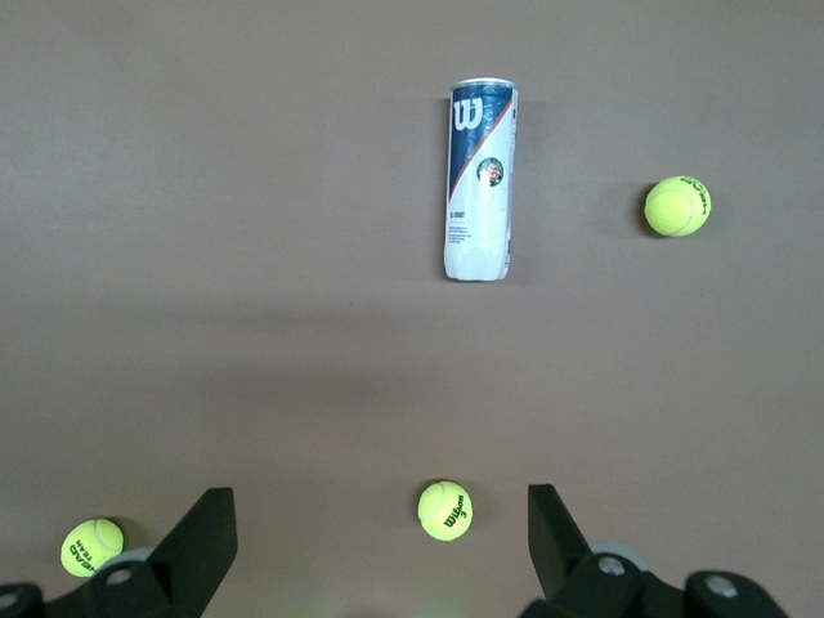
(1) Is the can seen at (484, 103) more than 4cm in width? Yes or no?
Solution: Yes
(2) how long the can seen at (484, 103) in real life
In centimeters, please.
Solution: Roughly 20.8cm
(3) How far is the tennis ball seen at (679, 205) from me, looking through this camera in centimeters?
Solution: Roughly 53.7cm
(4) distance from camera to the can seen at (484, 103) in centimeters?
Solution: Roughly 51.2cm
